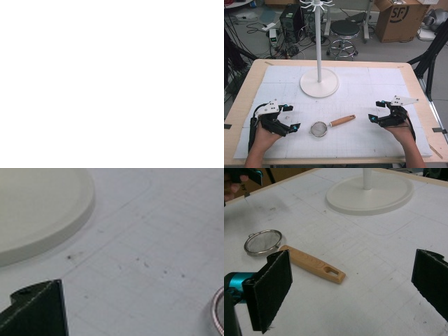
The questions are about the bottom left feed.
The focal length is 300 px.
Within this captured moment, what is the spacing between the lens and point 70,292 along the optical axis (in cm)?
21.2

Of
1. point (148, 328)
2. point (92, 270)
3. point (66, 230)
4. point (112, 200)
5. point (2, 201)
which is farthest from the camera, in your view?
point (112, 200)

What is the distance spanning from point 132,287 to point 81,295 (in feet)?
0.117

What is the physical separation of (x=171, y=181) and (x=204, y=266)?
0.515ft

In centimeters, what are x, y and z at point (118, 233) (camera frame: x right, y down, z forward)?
(0.7, -1.6, 27.0)

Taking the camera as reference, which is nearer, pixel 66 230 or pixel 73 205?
pixel 66 230

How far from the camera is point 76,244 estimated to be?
25.5 centimetres

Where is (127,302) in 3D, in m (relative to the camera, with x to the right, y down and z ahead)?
(0.011, 0.034, 0.205)

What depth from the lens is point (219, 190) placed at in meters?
0.350

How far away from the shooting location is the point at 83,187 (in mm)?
310

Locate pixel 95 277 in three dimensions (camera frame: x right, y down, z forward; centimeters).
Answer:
(-1.1, 1.9, 22.4)

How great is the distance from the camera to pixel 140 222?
0.285 meters

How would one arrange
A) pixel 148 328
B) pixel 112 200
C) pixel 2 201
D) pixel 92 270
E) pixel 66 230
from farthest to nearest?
pixel 112 200
pixel 2 201
pixel 66 230
pixel 92 270
pixel 148 328

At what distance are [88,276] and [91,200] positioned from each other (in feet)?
0.310

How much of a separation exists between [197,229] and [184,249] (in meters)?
0.039

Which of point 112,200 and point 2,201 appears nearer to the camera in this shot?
point 2,201

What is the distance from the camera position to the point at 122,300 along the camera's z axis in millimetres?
206

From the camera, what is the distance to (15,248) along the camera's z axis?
233 millimetres

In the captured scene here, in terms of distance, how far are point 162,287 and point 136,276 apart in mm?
22

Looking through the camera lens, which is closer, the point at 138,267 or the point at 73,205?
the point at 138,267

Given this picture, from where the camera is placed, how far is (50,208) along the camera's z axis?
277 mm

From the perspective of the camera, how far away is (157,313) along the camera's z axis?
197 mm

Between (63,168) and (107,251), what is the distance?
132mm
